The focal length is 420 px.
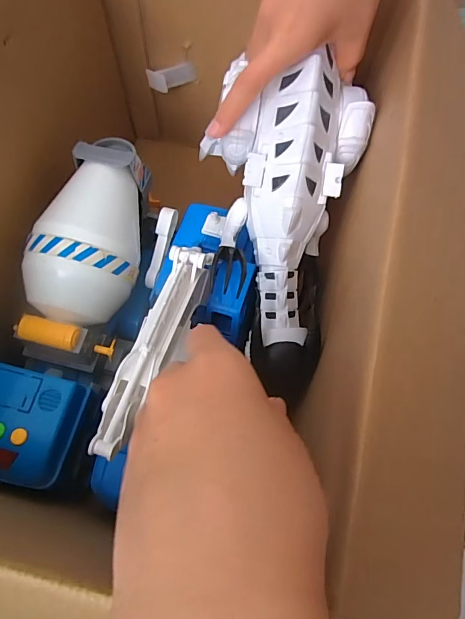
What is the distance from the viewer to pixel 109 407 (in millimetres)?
241

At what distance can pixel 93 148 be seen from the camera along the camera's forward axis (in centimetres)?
34.4

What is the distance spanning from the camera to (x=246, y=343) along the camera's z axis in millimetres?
345

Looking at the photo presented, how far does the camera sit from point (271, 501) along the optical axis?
0.099 metres

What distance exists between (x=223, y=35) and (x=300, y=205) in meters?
0.206

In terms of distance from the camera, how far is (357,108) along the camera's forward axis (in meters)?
0.296

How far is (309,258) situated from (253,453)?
0.275 m

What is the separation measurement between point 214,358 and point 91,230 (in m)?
0.205

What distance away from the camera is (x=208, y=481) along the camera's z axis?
105mm

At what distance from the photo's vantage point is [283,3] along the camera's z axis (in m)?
0.248

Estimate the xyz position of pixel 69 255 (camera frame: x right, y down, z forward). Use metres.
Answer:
(-0.121, -0.039, 0.305)

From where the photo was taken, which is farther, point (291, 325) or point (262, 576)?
point (291, 325)

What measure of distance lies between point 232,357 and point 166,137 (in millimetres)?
444

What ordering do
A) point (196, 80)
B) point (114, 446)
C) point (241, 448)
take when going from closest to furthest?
point (241, 448) < point (114, 446) < point (196, 80)

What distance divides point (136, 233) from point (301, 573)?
0.303 m

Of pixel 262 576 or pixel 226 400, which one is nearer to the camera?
pixel 262 576

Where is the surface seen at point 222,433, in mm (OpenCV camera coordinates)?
(-4, 35, 118)

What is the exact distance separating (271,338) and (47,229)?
0.187 metres

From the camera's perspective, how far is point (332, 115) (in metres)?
0.301

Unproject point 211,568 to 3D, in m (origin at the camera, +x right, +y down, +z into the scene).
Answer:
(-0.005, 0.054, 0.087)

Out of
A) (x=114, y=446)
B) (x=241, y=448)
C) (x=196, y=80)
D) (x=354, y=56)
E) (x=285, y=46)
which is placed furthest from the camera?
(x=196, y=80)

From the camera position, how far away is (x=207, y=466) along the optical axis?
109 mm

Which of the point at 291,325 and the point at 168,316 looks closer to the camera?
the point at 168,316
